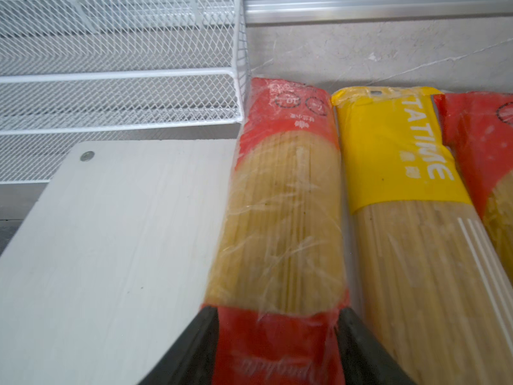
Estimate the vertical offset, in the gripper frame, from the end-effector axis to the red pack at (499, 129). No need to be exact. Go 6 centimetres up.
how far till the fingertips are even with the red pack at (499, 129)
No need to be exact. 9 centimetres in the pointing direction.
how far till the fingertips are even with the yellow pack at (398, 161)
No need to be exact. 8 centimetres in the pointing direction.
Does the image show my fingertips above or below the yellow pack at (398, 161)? The fingertips appear below the yellow pack at (398, 161) in the image.
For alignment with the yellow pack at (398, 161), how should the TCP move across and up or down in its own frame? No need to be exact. Go 8 centimetres right and 4 centimetres up.
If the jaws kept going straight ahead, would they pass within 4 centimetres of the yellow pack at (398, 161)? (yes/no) no
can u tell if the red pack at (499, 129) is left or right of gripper It's right for the red pack at (499, 129).
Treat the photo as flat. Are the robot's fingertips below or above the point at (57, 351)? The robot's fingertips appear above the point at (57, 351) in the photo.
